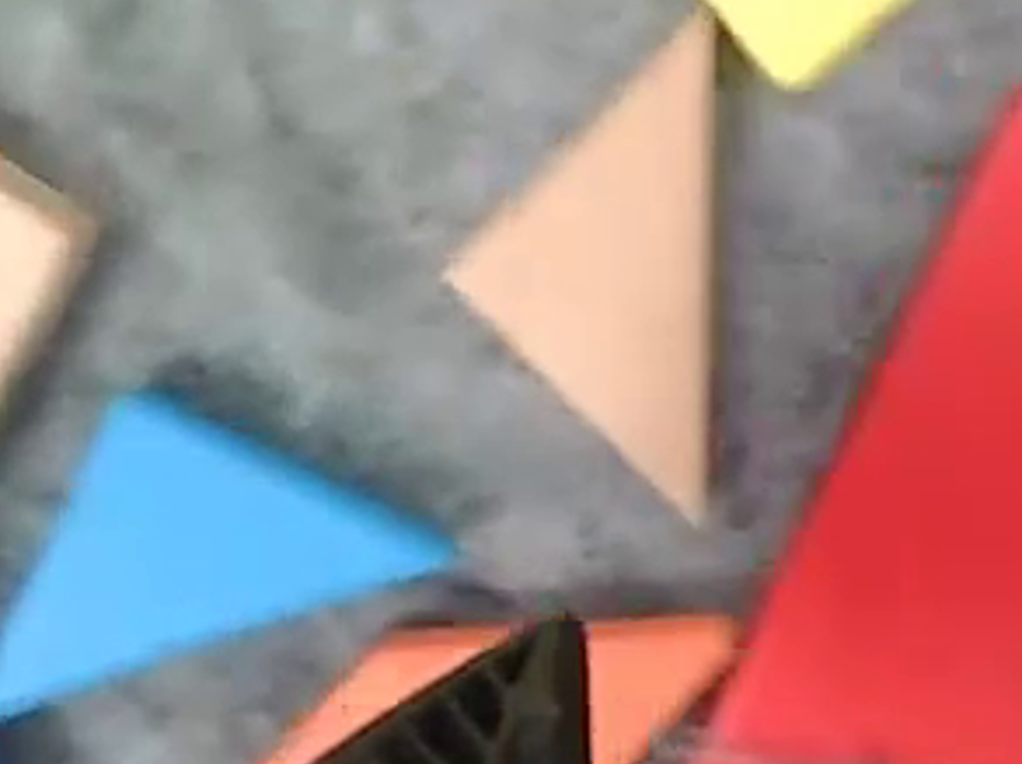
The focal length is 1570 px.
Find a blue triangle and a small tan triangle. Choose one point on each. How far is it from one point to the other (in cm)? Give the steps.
Blue triangle: at (200, 538), depth ≈ 14.8 cm
Small tan triangle: at (594, 266), depth ≈ 14.7 cm
Offset in the image plane ≈ 4.5 cm
Depth offset = 14.8 − 14.7 = 0.1 cm
Distance = √(offset in the image plane² + depth offset²) = √(4.5² + 0.1²) = 4.5 cm
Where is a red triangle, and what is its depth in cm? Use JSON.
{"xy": [981, 650], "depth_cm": 15.9}
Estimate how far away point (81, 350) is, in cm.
15.2
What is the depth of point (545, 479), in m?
0.158
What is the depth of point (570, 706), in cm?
11.6
